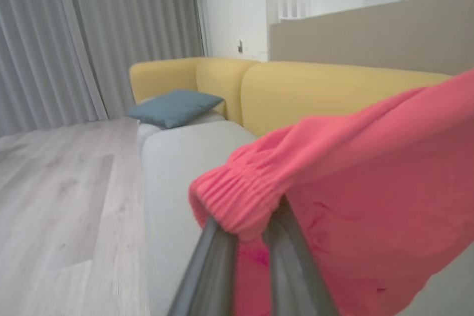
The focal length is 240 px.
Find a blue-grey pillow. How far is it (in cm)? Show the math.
Location: (174, 108)
Endpoints: (140, 121), (214, 95)
Size in the image = sqrt((214 - 140)^2 + (121 - 95)^2) = 78 px
True size: about 50.8 cm
Distance from the camera = focal length * true size / size in the image = 240 * 50.8 / 78 = 156.3 cm
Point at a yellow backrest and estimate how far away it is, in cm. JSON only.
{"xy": [290, 90], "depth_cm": 100.6}
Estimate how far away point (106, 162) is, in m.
1.916
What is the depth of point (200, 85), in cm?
244.4
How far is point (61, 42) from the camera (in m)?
2.775
